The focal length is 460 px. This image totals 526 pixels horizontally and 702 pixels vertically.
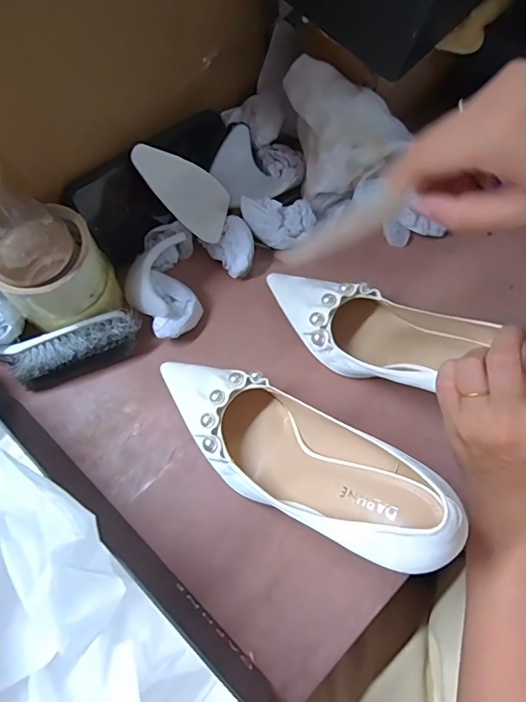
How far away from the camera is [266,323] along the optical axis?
0.426m

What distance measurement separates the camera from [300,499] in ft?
1.043

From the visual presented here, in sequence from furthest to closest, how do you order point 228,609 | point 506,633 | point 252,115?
1. point 252,115
2. point 228,609
3. point 506,633

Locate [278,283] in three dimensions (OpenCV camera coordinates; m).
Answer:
(0.014, -0.061, 0.415)

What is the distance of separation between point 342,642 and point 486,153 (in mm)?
321

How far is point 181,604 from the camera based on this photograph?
291mm

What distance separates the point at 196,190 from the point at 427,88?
0.816ft

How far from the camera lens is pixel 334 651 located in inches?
12.74

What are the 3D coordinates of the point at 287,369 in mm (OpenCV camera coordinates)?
(22, 16, 404)

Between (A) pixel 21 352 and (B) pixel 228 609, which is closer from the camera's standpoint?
(B) pixel 228 609

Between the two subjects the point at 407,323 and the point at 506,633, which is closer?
the point at 506,633

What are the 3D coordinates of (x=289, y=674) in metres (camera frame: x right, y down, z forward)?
(0.018, 0.222, 0.316)

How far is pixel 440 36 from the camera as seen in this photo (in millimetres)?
417

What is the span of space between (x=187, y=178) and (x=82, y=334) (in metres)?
0.172

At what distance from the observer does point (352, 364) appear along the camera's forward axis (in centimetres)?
36.3

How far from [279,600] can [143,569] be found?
0.119 meters

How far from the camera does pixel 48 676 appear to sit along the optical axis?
0.266m

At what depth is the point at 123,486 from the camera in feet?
1.213

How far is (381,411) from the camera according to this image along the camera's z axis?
38.4 centimetres

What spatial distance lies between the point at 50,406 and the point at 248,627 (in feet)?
0.782

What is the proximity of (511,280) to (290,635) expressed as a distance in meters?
0.363

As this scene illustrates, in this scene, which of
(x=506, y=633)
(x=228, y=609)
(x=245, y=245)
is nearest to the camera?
(x=506, y=633)
